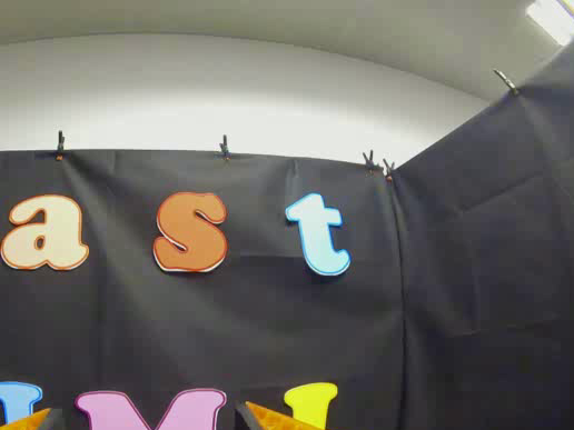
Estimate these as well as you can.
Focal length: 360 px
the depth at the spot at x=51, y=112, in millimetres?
1164 millimetres
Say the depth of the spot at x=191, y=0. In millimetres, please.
1460 millimetres
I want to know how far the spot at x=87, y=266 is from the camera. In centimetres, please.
69.9 centimetres
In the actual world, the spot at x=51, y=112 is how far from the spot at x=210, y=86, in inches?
27.8 inches
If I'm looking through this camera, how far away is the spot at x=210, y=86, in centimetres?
150.2 centimetres
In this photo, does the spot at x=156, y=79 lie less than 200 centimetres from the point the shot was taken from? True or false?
True
